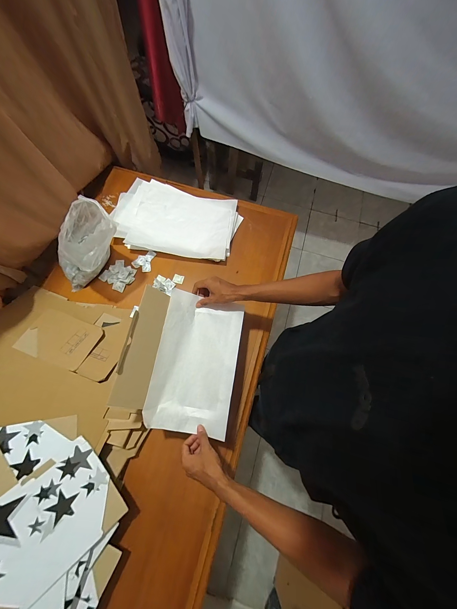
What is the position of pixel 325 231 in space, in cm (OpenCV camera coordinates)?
(73.0, -55.5, 173.4)

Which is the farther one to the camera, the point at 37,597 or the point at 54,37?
the point at 54,37

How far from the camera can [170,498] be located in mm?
608

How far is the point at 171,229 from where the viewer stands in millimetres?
829

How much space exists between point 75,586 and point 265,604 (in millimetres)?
1114

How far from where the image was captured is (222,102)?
89.7 cm

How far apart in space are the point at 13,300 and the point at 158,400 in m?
0.573

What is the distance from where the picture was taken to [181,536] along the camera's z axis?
23.10 inches

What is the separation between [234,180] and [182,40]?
1035 mm

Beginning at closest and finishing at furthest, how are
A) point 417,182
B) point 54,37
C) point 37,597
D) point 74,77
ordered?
1. point 37,597
2. point 54,37
3. point 74,77
4. point 417,182

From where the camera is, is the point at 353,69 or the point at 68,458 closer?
the point at 68,458

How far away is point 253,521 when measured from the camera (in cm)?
38.8

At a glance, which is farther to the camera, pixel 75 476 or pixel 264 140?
pixel 264 140

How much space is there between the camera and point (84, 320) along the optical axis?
67.7 cm

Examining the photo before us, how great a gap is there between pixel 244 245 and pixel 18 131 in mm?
645

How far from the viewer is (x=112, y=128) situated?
797 millimetres

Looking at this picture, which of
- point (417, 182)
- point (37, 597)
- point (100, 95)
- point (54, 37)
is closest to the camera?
point (37, 597)

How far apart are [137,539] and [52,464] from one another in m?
0.287

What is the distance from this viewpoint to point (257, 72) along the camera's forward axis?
2.525 feet

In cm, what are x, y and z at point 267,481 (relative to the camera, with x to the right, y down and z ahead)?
(21.4, 97.2, 125.6)

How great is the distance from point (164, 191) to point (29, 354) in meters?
0.689

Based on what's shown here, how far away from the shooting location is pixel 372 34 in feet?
1.872

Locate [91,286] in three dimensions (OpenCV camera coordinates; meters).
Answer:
(-0.456, -0.059, 0.762)
